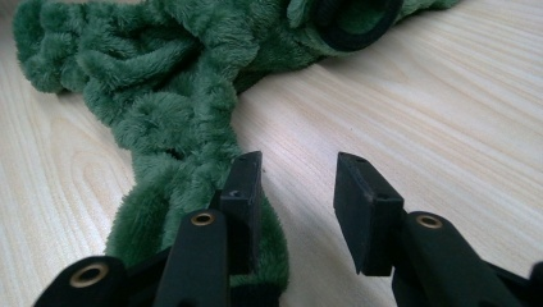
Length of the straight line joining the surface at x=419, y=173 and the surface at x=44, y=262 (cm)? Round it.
roughly 18 cm
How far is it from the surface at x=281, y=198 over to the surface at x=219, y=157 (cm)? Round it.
4 cm or so.
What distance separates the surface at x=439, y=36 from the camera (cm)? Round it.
Close to 18 cm.
